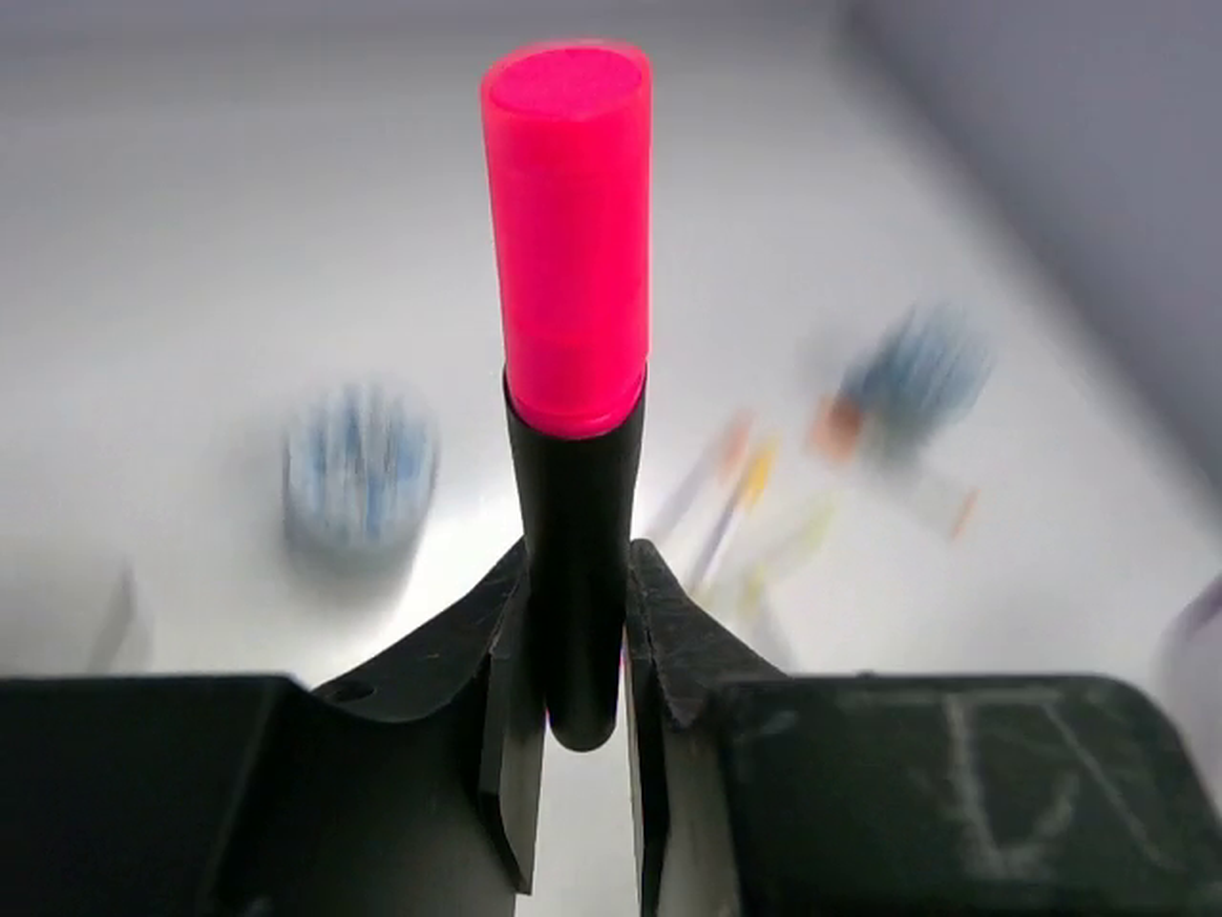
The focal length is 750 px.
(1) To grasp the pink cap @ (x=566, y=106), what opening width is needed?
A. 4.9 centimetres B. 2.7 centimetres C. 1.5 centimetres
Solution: C
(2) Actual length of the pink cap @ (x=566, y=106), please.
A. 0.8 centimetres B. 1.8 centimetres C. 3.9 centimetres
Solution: C
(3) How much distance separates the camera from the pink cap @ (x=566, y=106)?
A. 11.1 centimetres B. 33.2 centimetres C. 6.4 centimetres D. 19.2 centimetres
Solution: C
